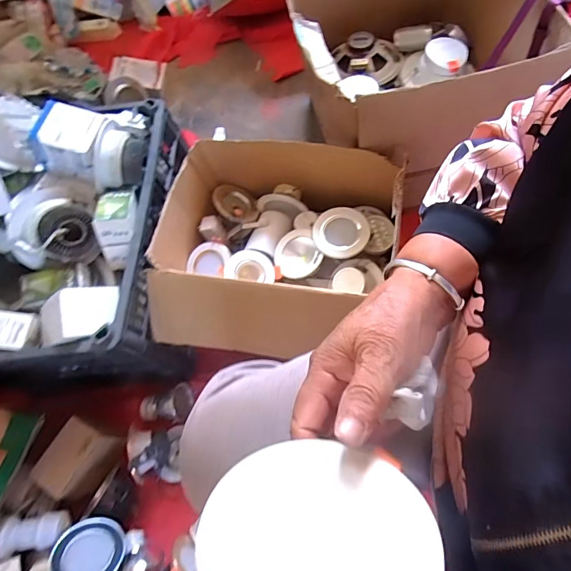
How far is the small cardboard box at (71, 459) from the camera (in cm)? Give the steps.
Opposite edges: (99, 432), (50, 498)
Physical span ≈ 14.1 cm
Span in pixels = √((99 − 50)² + (498 − 432)²) = 82 px
Focal length ≈ 410 px
Distance = focal length × physical span ÷ span in pixels = 410 × 14.1 ÷ 82 = 70.5 cm
